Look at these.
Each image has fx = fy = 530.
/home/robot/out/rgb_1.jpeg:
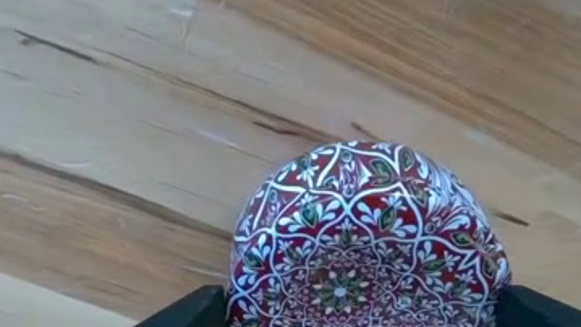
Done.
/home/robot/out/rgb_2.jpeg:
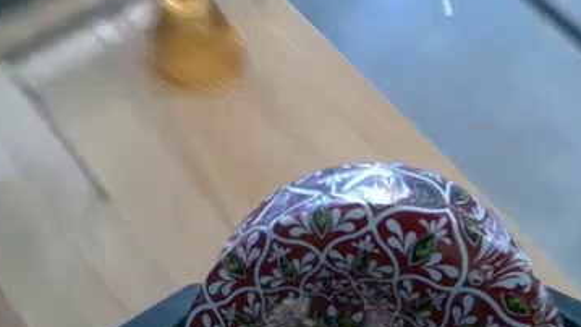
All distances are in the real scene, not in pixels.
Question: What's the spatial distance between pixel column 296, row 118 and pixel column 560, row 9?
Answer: Approx. 1675 mm.

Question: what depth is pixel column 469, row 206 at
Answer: Approx. 76 mm.

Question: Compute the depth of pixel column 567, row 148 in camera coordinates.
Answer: Approx. 1439 mm.

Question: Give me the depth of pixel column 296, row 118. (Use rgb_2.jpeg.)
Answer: Approx. 361 mm.

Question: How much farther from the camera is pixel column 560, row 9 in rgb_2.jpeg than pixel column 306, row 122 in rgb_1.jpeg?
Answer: 1578 mm.

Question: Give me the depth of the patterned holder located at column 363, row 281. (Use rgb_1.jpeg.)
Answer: Approx. 101 mm.

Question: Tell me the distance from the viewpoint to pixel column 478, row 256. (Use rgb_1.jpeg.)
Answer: Approx. 99 mm.

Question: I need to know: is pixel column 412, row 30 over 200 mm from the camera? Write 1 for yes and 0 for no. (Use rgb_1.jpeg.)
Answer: 0

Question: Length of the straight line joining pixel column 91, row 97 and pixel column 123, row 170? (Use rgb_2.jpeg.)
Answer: Approx. 63 mm.

